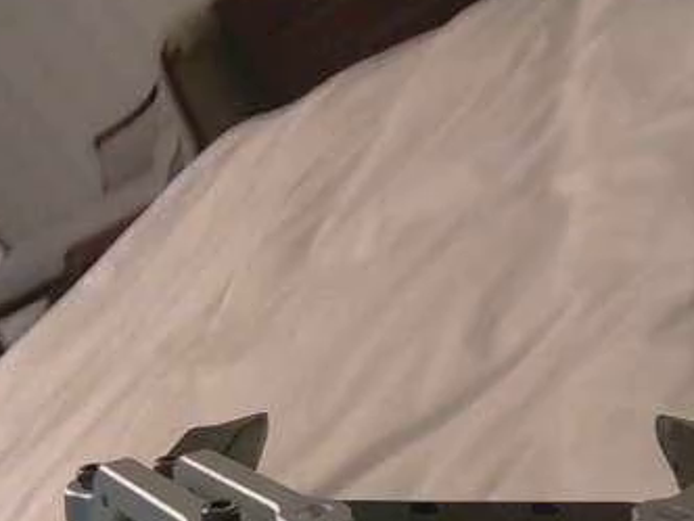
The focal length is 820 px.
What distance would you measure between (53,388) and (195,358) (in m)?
0.279

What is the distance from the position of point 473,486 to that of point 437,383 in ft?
0.317

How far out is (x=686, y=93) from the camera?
1.948 ft

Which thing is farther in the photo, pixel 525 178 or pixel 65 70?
pixel 65 70

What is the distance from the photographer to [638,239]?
491mm

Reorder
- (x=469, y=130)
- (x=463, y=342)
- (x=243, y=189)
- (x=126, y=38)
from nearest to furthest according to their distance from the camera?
(x=463, y=342) → (x=469, y=130) → (x=243, y=189) → (x=126, y=38)

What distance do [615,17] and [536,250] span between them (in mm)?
399

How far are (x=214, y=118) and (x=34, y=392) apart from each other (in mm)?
2335

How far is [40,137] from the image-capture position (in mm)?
4184

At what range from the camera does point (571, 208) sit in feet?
1.894

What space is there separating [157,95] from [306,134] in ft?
9.265

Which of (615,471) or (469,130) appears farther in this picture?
(469,130)

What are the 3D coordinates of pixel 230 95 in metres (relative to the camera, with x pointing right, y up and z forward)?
(-0.449, 0.650, 3.259)

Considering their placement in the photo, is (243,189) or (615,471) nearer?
(615,471)

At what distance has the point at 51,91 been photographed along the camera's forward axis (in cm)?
404.3

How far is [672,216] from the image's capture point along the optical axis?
1.596ft

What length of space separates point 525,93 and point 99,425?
1.700 ft

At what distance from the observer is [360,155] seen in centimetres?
100.7

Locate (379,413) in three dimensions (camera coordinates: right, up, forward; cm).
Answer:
(2.1, -9.5, 51.4)

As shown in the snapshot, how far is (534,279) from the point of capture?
0.533 meters

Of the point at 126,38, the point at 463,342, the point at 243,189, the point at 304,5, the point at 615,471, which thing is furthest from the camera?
the point at 126,38

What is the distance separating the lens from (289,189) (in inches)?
40.07

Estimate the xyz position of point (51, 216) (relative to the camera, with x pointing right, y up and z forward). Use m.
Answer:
(-1.531, 0.231, 4.421)
